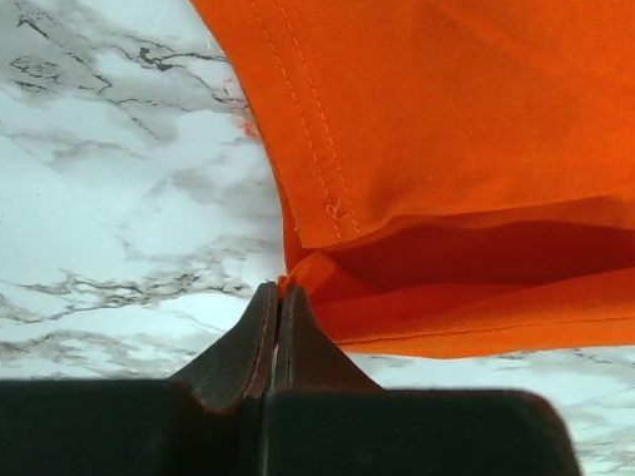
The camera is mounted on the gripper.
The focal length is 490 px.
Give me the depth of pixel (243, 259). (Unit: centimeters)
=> 19.5 centimeters
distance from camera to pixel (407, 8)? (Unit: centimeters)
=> 12.3 centimeters
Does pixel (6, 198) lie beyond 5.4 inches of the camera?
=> yes
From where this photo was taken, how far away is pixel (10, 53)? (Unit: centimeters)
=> 13.8 centimeters
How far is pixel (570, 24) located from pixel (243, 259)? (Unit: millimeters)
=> 133 millimeters
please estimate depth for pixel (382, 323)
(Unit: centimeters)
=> 17.3 centimeters
